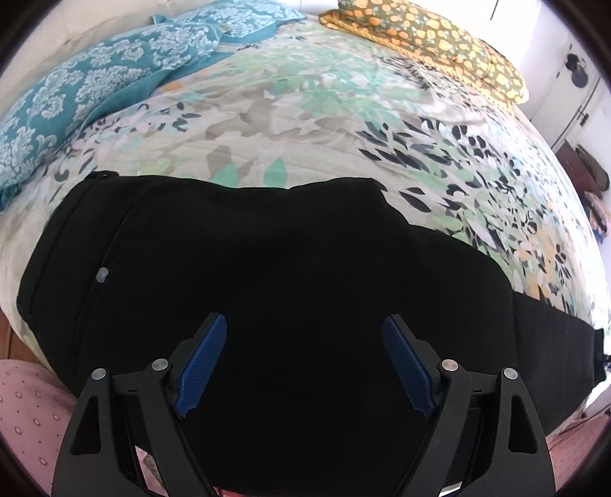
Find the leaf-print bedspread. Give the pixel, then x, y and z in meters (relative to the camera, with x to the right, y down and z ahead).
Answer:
(305, 126), at (0.004, -0.167, 0.280)

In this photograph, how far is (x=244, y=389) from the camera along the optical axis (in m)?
0.120

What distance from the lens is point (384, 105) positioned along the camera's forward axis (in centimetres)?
34.9

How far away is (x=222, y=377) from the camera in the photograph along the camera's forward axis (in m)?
0.121

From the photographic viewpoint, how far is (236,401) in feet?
0.381

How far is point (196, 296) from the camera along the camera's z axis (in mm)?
138

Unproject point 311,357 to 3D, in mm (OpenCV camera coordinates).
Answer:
(5, 63, 132)

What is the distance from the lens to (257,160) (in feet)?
0.768

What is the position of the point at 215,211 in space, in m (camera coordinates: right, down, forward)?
(-0.065, -0.031, 0.166)

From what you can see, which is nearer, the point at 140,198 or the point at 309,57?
the point at 140,198

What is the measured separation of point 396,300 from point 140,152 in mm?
323

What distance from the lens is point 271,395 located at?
120mm

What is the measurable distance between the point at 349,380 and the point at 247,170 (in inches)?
8.16

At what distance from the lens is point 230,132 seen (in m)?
0.258

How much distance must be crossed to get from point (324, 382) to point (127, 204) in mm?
192

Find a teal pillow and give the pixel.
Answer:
(88, 92)

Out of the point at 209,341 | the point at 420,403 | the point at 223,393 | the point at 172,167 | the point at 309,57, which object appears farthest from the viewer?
the point at 309,57

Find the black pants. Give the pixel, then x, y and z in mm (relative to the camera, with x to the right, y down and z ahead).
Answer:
(290, 275), at (-8, 14, 153)

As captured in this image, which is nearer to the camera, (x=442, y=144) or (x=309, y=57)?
(x=442, y=144)

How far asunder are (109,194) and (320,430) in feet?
0.771
